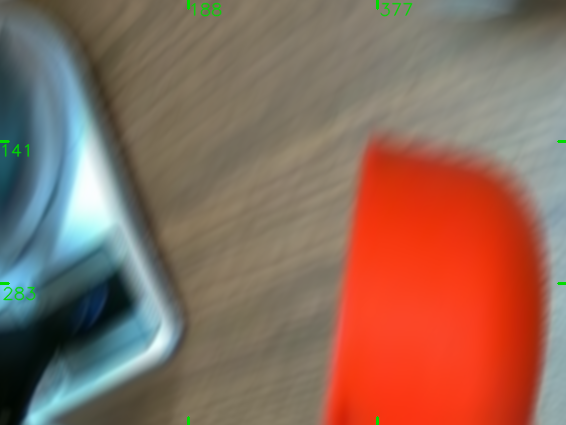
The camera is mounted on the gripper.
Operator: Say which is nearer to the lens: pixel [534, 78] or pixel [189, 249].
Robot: pixel [534, 78]
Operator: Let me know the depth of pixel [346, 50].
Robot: 359 mm
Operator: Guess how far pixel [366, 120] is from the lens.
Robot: 352 mm
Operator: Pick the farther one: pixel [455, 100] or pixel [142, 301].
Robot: pixel [142, 301]
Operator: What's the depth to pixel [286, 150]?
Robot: 372 mm
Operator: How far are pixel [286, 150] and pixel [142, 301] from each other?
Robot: 100 mm
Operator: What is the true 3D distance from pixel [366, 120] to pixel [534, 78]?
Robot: 74 mm
